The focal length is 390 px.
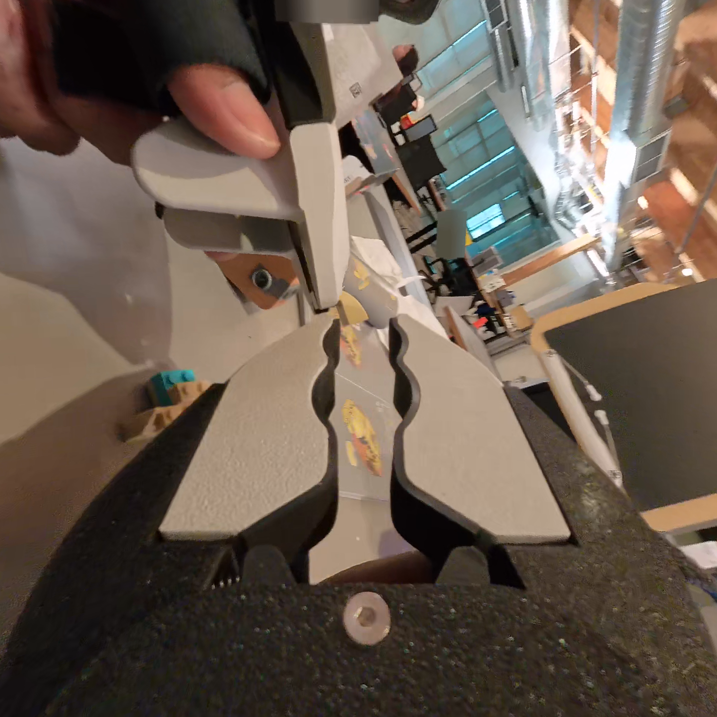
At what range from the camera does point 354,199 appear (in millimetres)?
632

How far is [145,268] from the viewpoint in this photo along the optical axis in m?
0.192

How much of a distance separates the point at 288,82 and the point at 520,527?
12.6cm

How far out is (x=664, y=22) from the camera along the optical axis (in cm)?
265.9

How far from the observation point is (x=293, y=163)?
116 millimetres

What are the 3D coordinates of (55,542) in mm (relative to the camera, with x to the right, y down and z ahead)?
(-90, 54, 119)

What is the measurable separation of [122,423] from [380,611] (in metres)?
0.135

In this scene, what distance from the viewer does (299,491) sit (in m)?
0.071

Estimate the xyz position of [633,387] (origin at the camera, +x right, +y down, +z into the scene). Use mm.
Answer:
(404, 41, 570)

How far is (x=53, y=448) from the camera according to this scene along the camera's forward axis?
128 millimetres

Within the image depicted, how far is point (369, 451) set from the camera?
30.6 cm

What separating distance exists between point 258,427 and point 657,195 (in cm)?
642.5

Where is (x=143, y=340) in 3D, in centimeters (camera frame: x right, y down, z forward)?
(-9.5, -0.8, 17.4)

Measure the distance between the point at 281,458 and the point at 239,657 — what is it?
33 millimetres

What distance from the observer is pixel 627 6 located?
273.4 centimetres

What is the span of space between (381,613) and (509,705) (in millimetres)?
17

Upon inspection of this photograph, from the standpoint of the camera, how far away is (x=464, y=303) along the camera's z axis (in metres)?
4.523
